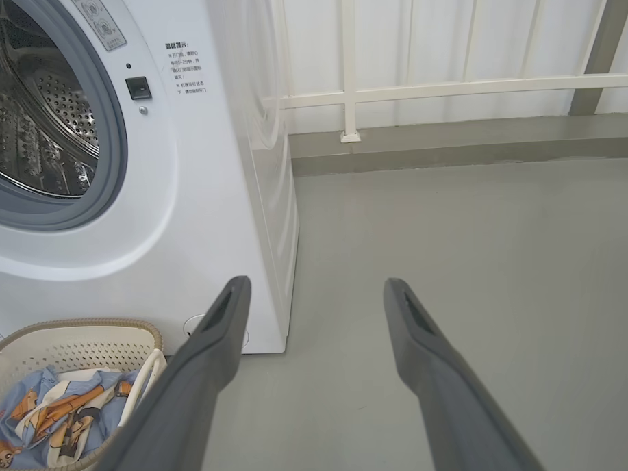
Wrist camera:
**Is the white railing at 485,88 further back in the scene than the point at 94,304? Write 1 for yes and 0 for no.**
1

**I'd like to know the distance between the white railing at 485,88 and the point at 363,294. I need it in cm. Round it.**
81 cm

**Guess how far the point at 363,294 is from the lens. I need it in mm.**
688 mm

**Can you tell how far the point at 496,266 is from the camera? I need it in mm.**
719 mm

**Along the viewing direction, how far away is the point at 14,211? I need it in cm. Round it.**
43 cm

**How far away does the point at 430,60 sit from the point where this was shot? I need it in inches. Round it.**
41 in

